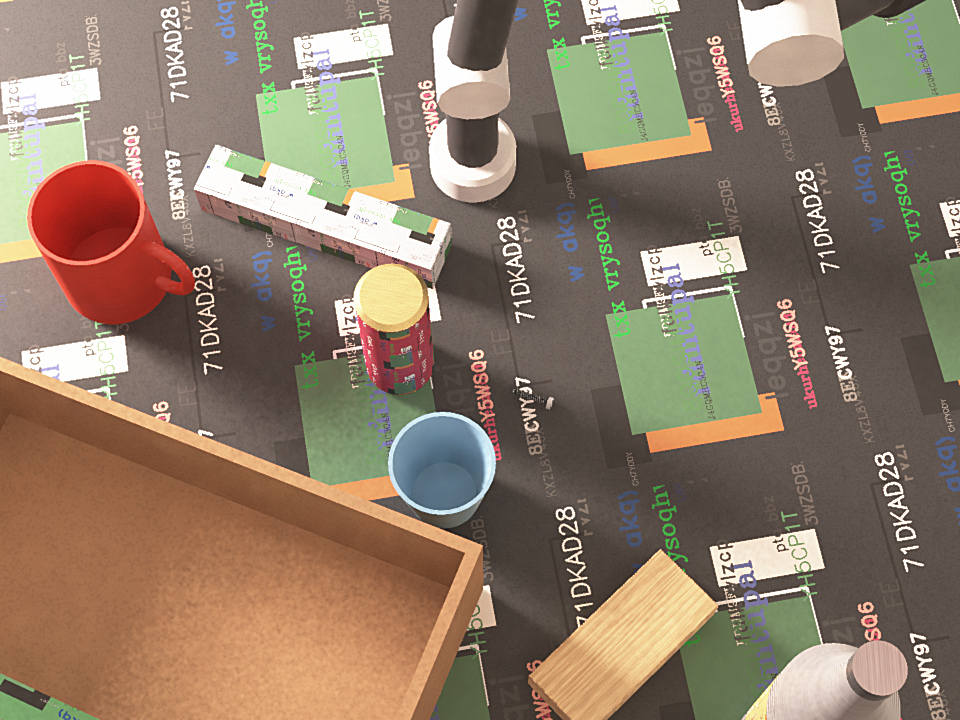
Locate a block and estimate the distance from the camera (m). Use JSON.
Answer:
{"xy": [623, 642], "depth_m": 1.169}

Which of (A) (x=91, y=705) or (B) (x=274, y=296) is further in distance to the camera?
(B) (x=274, y=296)

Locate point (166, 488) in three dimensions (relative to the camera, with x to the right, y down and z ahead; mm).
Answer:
(-238, 97, 1242)

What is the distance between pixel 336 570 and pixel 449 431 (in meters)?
0.134

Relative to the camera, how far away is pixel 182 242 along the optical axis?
132.2 cm

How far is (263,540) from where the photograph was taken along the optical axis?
1226mm

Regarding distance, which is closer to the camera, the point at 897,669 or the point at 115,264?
the point at 897,669

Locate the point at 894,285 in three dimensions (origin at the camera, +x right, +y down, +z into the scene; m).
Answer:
(0.330, -0.059, 1.304)

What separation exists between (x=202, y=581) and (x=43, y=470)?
6.04 inches

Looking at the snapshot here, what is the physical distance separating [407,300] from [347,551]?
203 mm

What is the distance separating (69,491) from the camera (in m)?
1.241

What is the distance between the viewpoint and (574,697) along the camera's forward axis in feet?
3.787

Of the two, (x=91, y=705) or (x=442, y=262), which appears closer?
(x=91, y=705)

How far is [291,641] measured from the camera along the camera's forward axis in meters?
1.198

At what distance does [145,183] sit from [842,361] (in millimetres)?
580

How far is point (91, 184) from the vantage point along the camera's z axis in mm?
1253

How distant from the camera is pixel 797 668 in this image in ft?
3.255

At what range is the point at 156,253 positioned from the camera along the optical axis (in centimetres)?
121.3

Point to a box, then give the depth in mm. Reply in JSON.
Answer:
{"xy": [321, 214], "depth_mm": 1288}
